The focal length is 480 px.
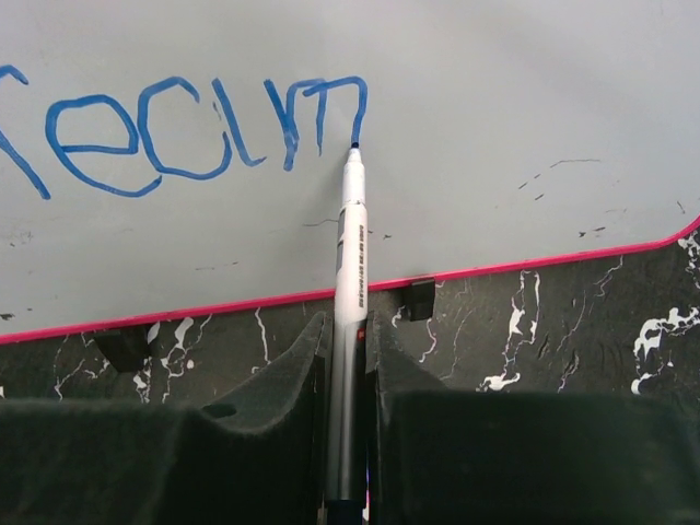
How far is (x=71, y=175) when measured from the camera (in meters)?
0.176

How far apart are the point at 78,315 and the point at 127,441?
9.17 inches

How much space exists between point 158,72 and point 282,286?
118 millimetres

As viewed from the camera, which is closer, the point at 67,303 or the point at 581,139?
the point at 581,139

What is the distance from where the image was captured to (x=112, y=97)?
156 mm

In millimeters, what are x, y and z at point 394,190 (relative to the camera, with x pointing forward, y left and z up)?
(205, -20, 31)

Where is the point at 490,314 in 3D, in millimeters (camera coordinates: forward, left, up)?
(283, -86, -32)

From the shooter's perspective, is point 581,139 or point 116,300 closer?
point 581,139

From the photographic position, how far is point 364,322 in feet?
0.455

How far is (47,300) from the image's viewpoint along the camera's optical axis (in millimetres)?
224

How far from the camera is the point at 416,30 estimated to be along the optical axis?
0.499ft

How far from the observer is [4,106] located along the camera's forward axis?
15.4 cm

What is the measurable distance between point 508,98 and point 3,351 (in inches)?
11.07

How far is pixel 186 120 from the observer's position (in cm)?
16.7

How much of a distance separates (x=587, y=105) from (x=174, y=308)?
211 mm

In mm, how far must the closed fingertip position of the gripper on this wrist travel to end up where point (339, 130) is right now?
74

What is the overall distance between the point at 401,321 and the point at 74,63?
0.198m

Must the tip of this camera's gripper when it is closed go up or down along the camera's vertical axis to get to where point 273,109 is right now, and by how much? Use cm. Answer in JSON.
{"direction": "up", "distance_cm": 7.2}

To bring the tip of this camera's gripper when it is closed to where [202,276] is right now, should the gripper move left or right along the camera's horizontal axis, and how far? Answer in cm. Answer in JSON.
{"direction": "left", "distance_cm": 7.0}

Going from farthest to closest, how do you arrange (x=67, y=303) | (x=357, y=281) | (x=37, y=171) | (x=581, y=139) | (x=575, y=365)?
(x=575, y=365)
(x=67, y=303)
(x=581, y=139)
(x=37, y=171)
(x=357, y=281)

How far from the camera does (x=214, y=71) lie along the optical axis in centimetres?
15.4

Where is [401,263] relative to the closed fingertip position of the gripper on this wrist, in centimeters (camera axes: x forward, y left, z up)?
(9.3, -2.6, 1.9)

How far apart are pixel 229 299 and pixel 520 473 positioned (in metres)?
0.225

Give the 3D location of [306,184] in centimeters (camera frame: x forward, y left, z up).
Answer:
(19.5, 1.7, 3.2)

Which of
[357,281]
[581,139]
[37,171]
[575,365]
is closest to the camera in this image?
[357,281]

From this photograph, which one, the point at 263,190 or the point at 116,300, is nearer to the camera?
the point at 263,190

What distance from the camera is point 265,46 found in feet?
0.493
